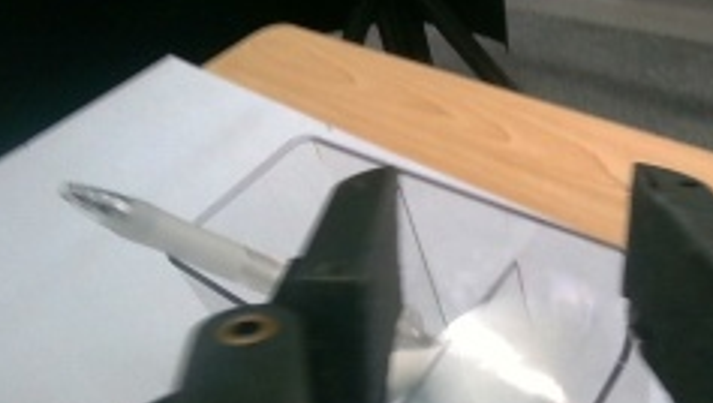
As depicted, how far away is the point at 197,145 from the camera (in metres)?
0.435

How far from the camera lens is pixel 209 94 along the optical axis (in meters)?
0.482

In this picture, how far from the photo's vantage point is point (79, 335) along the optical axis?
0.338 metres

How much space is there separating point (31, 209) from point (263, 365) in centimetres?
41.2

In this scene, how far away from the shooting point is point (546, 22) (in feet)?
5.378

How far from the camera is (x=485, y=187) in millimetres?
358

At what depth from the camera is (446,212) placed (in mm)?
195

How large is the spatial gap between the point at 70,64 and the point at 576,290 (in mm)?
946

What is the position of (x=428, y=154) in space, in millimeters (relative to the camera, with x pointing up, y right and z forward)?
(28, 45, 394)

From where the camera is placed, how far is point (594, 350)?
165 mm

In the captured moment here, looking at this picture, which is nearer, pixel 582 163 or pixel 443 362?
pixel 443 362

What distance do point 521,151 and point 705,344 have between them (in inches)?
12.07

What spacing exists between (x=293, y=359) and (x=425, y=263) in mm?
150

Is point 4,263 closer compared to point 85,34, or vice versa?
point 4,263

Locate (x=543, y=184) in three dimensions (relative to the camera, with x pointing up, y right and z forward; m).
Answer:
(0.009, 0.102, 0.346)

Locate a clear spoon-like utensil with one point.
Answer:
[157, 230]

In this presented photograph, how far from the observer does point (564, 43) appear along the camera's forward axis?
1549 mm

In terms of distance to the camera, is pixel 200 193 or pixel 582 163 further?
pixel 200 193
